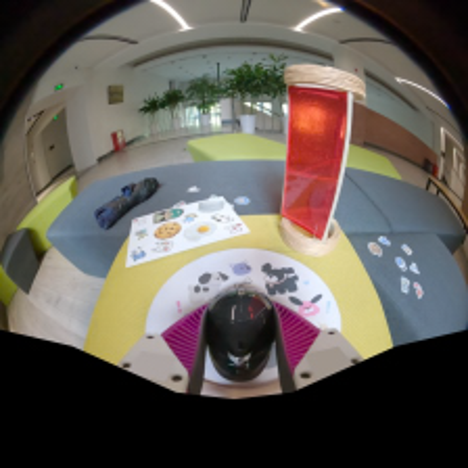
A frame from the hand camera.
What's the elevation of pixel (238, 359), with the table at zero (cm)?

5.6cm.

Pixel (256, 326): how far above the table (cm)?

6.7cm.

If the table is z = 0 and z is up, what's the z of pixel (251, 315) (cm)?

7.1cm.

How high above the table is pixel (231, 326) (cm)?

6.9cm.

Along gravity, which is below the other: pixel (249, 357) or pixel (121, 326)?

Pixel (121, 326).

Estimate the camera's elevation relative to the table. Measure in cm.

19.2cm.

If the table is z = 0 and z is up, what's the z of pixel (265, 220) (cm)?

0.0cm.

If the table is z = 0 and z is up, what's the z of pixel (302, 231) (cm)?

1.9cm.

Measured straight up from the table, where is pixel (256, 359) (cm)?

5.2cm.

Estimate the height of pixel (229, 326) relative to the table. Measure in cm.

6.9cm.

